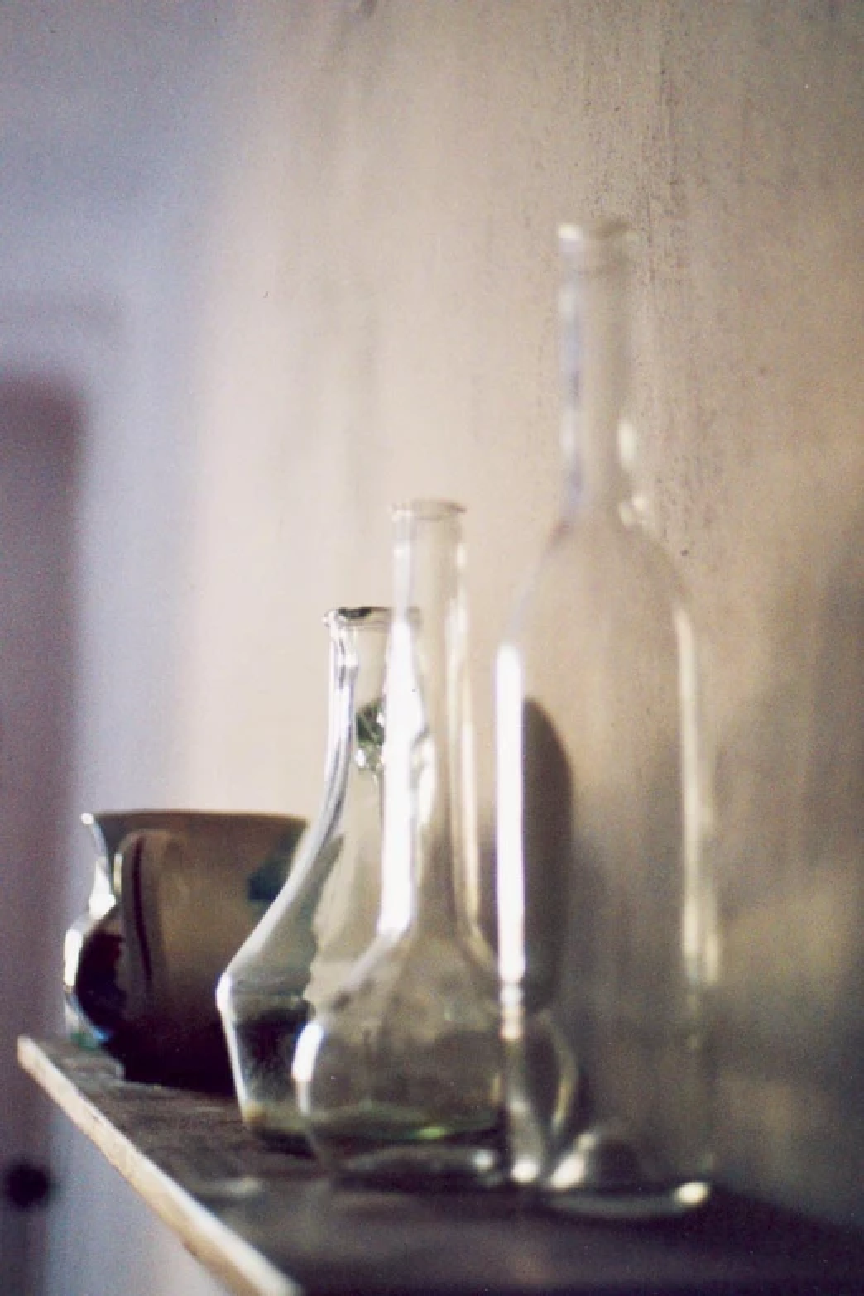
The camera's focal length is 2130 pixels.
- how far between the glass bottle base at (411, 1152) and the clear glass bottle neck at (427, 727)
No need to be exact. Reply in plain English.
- The straight-line distance between the glass bottle base at (411, 1152) and the clear glass bottle neck at (427, 727) is 15 cm.
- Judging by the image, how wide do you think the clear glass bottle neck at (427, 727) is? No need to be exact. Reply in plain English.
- A grasp on the clear glass bottle neck at (427, 727) requires a jaw opening of about 3 cm.
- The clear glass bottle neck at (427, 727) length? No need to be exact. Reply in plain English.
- Lengthwise, the clear glass bottle neck at (427, 727) comes in at around 15 cm.
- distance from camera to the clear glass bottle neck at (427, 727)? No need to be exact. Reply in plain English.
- The clear glass bottle neck at (427, 727) lies at roughly 74 cm from the camera.
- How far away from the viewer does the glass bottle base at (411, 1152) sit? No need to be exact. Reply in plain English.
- The glass bottle base at (411, 1152) appears at a camera distance of 67 cm.
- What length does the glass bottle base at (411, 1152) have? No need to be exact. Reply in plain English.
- The real-world length of the glass bottle base at (411, 1152) comes to approximately 6 cm.
